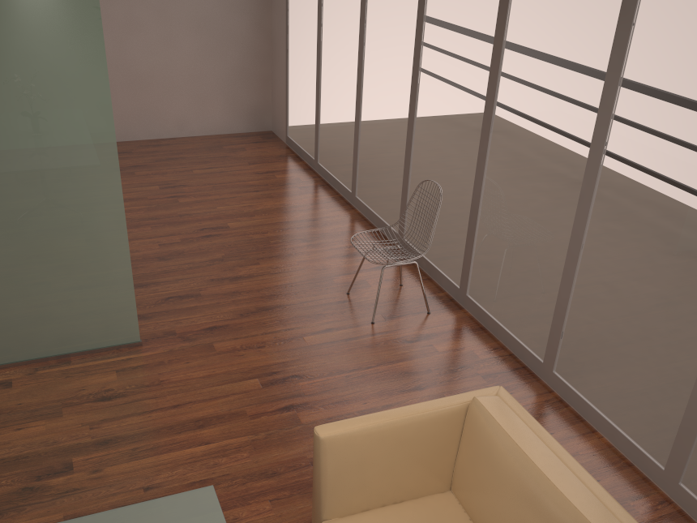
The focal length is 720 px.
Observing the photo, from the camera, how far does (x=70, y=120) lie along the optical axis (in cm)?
388

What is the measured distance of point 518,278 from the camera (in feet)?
14.9

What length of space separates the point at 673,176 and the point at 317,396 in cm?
222

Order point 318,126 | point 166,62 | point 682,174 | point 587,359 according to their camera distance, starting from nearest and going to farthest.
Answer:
point 682,174
point 587,359
point 318,126
point 166,62

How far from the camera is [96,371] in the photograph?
431 centimetres

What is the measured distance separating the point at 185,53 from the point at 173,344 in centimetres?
475

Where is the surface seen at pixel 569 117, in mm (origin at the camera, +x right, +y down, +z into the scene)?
(1192, -770, 3940)

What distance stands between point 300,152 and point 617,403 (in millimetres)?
5162

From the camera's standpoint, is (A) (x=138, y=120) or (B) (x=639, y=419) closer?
(B) (x=639, y=419)

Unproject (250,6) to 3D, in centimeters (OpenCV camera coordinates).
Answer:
(-112, -290, 840)

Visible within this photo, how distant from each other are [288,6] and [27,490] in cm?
597

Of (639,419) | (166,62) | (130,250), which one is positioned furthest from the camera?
(166,62)

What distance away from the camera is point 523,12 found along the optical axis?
13.8ft

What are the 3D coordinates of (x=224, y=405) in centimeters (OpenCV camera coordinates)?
(-71, 83, 407)

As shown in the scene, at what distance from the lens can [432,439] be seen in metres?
2.87

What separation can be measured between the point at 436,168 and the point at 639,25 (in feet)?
6.85

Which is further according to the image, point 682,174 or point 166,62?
point 166,62

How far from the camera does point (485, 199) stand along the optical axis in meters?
4.79

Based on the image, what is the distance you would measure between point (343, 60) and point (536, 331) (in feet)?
11.3

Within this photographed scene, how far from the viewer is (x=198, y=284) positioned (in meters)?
5.38

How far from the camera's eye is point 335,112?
703cm

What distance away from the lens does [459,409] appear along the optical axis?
2.88 meters

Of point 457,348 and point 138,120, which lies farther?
point 138,120
